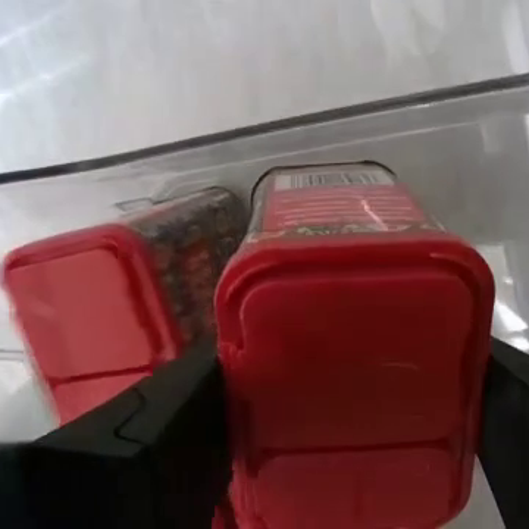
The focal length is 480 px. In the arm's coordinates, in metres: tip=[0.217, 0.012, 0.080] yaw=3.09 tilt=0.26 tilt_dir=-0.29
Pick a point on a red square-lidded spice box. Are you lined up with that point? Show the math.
Red square-lidded spice box: at (350, 338)
Where the gripper would land: (352, 351)
Error right in the picture ≈ 0.004 m
Error up in the picture ≈ 0.014 m
Picture right, in the arm's axes = (cos(yaw), sin(yaw)) = (cos(3.09), sin(3.09)) = (-0.999, 0.052)
Picture up, in the arm's axes = (-sin(yaw), cos(yaw)) = (-0.052, -0.999)
Move = error right × picture right + error up × picture up = 0.004 × (-0.999, 0.052) + 0.014 × (-0.052, -0.999) = (-0.005, -0.014) m
New position = tip + move = (0.217, 0.012) + (-0.005, -0.014) = (0.212, -0.002) m
Length of the move = √((-0.005)² + (-0.014)²) = 0.015 m
Lined up (within 0.02 m)? 0.015 < 0.02, so yes
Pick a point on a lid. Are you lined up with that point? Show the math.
Lid: at (240, 353)
Where the gripper would land: (352, 351)
Error right in the picture ≈ -0.015 m
Error up in the picture ≈ 0.012 m
Picture right, in the arm's axes = (cos(yaw), sin(yaw)) = (cos(3.09), sin(3.09)) = (-0.999, 0.052)
Picture up, in the arm's axes = (-sin(yaw), cos(yaw)) = (-0.052, -0.999)
Move = error right × picture right + error up × picture up = -0.015 × (-0.999, 0.052) + 0.012 × (-0.052, -0.999) = (0.014, -0.013) m
New position = tip + move = (0.217, 0.012) + (0.014, -0.013) = (0.231, -0.001) m
Length of the move = √(0.014² + (-0.013)²) = 0.019 m
Lined up (within 0.02 m)? 0.019 < 0.02, so yes
